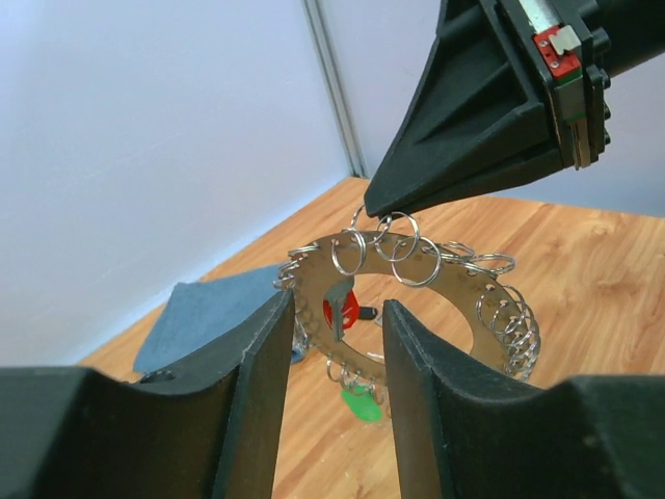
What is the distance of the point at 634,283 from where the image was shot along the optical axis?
0.454 metres

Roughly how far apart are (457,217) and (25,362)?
0.709m

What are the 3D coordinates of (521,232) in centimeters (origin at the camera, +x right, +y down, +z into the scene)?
(26.6, -3.0, 59.0)

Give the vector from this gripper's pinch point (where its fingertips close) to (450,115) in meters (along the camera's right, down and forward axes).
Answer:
(0.046, -0.074, 0.015)

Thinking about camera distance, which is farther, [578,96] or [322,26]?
[322,26]

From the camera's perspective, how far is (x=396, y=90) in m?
0.783

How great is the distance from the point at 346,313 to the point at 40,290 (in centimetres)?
58.5

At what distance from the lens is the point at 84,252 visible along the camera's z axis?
0.631 m

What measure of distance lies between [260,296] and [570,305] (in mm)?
407

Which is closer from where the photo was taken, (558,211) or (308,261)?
(308,261)

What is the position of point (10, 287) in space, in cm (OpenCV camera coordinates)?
(-47.2, 4.9, 57.6)

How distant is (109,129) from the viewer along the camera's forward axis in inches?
24.31

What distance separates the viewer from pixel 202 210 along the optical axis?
29.48 inches

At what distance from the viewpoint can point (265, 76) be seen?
2.542ft

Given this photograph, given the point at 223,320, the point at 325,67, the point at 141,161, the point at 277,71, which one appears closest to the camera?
the point at 223,320

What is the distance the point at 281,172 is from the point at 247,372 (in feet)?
2.620

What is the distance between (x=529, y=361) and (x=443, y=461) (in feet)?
0.514

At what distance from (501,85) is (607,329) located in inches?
14.52

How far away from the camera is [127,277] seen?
0.682 metres

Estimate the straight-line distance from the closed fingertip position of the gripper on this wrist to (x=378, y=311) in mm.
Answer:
395

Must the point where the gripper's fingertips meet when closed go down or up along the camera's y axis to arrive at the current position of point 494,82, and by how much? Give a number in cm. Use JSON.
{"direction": "up", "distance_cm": 8.2}

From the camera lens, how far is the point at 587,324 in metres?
0.425

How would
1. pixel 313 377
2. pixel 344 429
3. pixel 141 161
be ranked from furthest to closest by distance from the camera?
1. pixel 141 161
2. pixel 313 377
3. pixel 344 429

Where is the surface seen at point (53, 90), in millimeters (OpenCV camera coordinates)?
(-399, -227, 561)

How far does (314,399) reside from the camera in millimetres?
448

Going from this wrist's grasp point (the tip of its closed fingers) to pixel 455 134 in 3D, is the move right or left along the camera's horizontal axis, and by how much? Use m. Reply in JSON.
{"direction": "right", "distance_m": 0.048}

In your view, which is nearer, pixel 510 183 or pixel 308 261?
pixel 510 183
